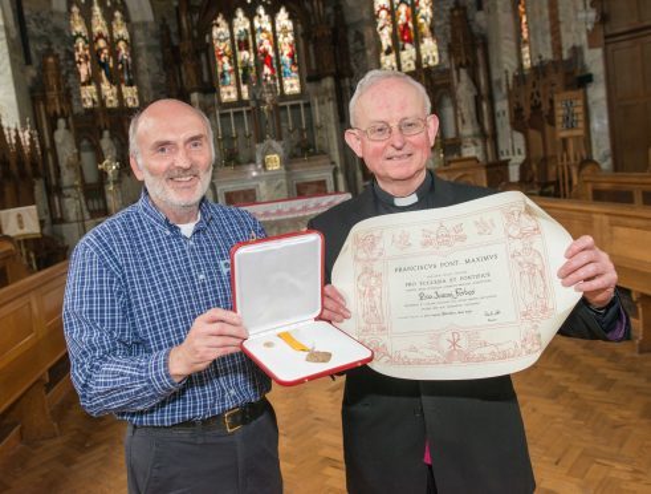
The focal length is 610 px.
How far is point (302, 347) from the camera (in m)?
1.528
